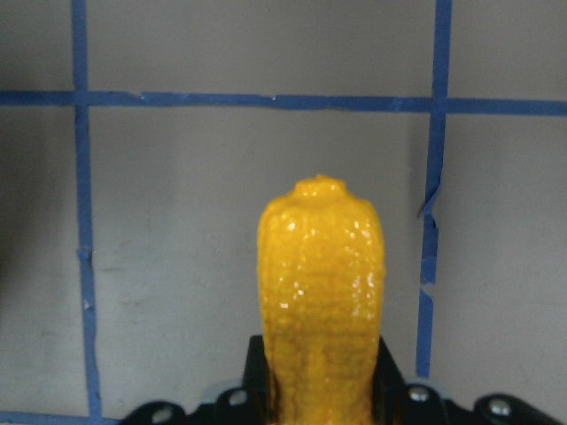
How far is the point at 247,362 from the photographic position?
135 mm

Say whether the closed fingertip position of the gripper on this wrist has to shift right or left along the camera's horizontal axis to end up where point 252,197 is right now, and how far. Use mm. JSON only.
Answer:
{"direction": "left", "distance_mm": 36}

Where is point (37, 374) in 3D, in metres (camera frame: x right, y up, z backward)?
(-0.186, -0.122, -0.301)

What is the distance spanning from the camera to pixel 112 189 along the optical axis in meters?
0.281

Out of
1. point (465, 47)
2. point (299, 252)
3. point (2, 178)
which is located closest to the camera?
point (299, 252)

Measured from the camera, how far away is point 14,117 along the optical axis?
0.278m

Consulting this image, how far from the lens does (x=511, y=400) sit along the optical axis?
0.341 feet

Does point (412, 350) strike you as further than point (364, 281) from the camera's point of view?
Yes

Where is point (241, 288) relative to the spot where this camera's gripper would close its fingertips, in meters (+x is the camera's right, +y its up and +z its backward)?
(-0.044, 0.005, -0.125)

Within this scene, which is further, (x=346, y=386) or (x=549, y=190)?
(x=549, y=190)

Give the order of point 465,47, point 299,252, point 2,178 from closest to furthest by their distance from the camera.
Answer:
point 299,252, point 465,47, point 2,178

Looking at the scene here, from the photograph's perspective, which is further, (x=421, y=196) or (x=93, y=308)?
(x=93, y=308)

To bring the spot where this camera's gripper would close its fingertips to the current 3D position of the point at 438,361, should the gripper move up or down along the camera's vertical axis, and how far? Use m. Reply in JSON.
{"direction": "down", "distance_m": 0.046}

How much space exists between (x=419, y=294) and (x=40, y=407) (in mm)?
291

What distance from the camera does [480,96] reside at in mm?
261

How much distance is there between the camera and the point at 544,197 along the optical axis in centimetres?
26.7

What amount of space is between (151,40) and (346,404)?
246mm

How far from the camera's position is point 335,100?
26.6cm

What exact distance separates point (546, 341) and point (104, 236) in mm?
313

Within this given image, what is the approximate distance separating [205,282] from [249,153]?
3.71 inches

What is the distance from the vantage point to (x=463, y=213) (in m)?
0.271

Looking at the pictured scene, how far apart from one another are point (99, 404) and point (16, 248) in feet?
0.423

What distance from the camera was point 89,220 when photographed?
285 millimetres

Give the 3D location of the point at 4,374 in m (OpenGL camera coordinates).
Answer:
(-0.212, -0.123, -0.302)

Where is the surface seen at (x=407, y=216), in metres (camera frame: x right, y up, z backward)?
(0.079, -0.004, -0.273)

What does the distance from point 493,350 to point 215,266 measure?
0.200 m

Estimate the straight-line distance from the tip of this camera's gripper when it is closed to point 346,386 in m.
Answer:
0.028
